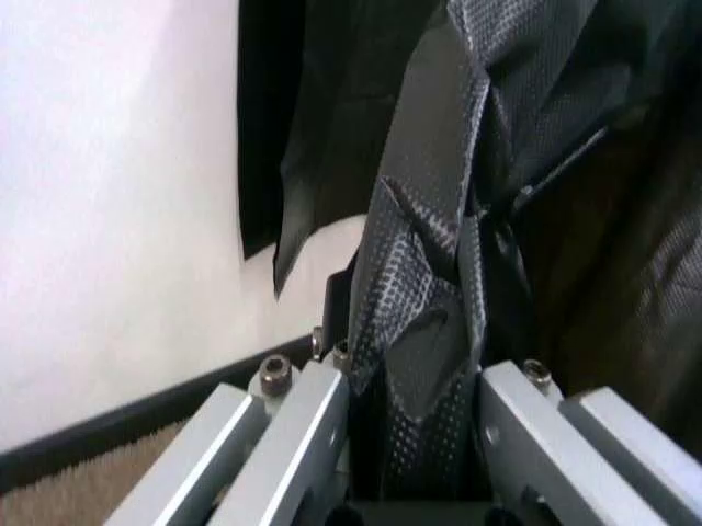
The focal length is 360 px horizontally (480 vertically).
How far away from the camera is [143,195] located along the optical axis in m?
0.276

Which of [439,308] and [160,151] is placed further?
[160,151]

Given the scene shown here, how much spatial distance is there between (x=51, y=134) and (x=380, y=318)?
253mm

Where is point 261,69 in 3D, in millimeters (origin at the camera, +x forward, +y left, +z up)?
(261, 65, 109)

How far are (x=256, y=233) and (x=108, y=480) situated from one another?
281mm

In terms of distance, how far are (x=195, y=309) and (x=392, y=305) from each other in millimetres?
327

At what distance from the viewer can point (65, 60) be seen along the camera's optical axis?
210mm

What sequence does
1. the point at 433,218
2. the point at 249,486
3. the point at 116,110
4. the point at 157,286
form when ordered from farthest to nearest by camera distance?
the point at 157,286
the point at 116,110
the point at 433,218
the point at 249,486

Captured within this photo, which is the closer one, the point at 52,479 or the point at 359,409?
the point at 359,409

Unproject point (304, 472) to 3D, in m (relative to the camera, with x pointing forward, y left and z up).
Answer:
(0.069, 0.009, -0.030)

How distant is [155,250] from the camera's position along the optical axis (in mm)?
306

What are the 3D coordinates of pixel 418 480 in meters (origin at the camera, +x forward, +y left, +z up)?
(0.082, -0.016, -0.037)

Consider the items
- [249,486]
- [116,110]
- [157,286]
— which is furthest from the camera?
[157,286]

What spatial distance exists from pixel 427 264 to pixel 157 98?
0.238 metres

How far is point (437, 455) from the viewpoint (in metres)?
0.081

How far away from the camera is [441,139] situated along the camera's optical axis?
88mm

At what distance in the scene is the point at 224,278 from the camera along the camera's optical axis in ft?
1.195

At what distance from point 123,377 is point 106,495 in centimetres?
11.3

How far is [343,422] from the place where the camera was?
0.294 feet

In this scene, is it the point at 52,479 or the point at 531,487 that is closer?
the point at 531,487

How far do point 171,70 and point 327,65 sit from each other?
4.21 inches

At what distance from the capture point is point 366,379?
0.088 metres

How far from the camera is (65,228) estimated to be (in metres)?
0.259
